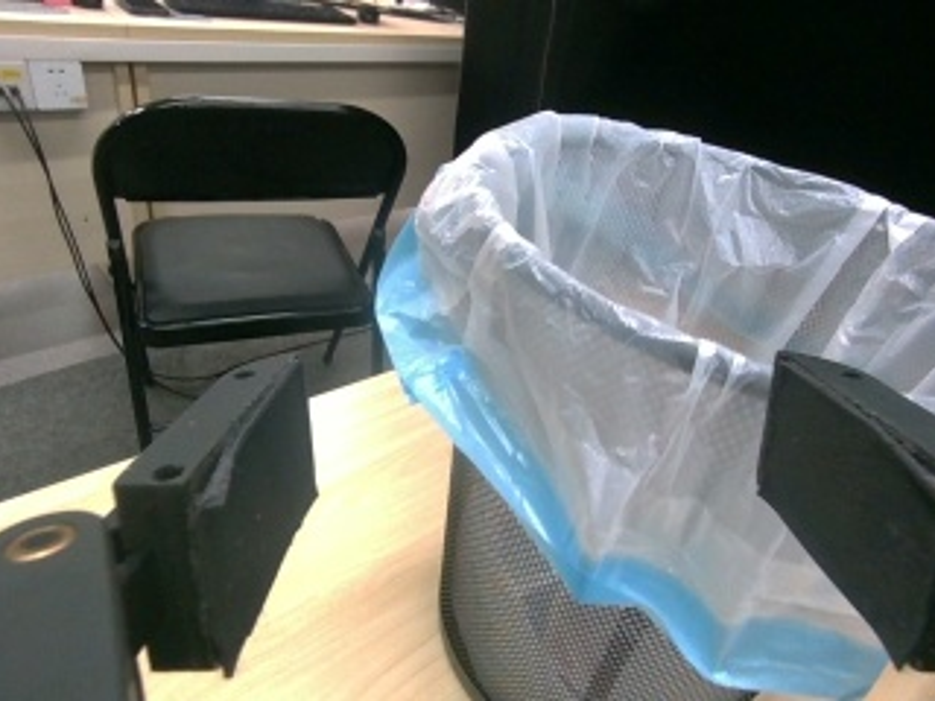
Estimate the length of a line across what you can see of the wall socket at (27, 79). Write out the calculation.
True size ≈ 7.8 cm
Endpoints: (27, 62), (27, 109)
Apparent size = 109 - 62 = 47 px
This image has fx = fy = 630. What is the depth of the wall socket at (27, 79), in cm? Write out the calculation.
Depth = focal length × true size / apparent size = 630 × 7.8 / 47 = 104.6 cm
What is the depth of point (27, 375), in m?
1.382
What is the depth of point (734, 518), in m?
0.178
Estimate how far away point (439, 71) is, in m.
1.693
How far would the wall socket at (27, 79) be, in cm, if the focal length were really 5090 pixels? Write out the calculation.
Depth = focal length × true size / apparent size = 5090 × 7.8 / 47 = 844.7 cm
